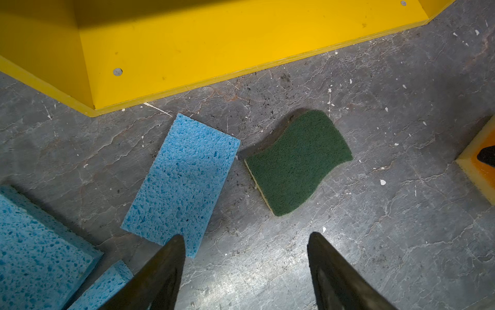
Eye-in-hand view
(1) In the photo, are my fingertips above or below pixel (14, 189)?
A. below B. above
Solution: A
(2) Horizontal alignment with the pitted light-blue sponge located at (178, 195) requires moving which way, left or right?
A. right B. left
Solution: B
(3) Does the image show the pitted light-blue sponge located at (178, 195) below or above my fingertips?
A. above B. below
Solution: A
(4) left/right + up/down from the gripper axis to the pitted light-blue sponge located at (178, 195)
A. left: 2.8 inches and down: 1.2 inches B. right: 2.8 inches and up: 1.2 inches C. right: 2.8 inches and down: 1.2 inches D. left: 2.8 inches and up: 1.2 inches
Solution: A
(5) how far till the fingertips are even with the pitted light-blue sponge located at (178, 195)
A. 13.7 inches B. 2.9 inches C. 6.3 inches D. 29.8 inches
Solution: B
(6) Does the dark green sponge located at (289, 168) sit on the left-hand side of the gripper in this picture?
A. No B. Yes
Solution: A
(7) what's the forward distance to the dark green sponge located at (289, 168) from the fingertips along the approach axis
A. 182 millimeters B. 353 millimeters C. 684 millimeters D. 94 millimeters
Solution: D
